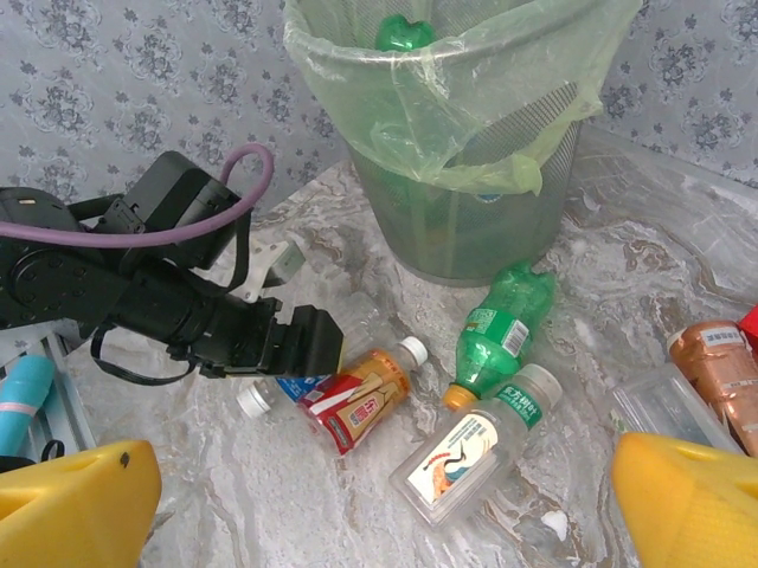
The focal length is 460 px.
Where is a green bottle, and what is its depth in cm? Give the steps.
Location: (495, 337)
Endpoints: (465, 324), (525, 353)
Size in the image = √((525 - 465)² + (353 - 324)²) = 67 px
Real size ≈ 5.8 cm
Distance from the camera = focal length · real size / size in the image = 460 · 5.8 / 67 = 39.8 cm
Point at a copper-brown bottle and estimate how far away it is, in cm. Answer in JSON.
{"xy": [712, 354], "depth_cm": 35.6}
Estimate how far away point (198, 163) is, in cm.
62.9
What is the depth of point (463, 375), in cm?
41.3
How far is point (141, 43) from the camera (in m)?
0.512
